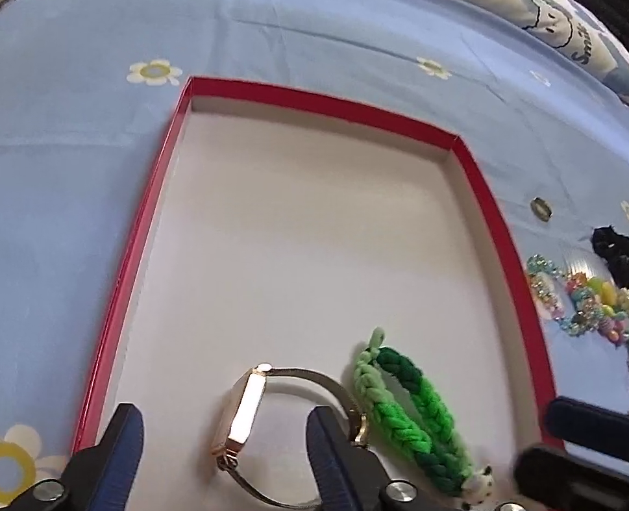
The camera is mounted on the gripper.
The spot at 142,47: less than 20 cm from camera? Answer: No
Estimate how far from the lens the spot at 527,176 is. (in cm) Answer: I'd estimate 35.6 cm.
How far is the spot at 49,160 from where the picture was taken (cm)? Answer: The spot at 49,160 sits about 21.0 cm away.
Between the spot at 227,194 and the spot at 531,250, which is further from where the shot was taken? Answer: That's the spot at 531,250.
Estimate the camera's range to the spot at 510,330. (in cm) Answer: 21.7 cm from the camera.
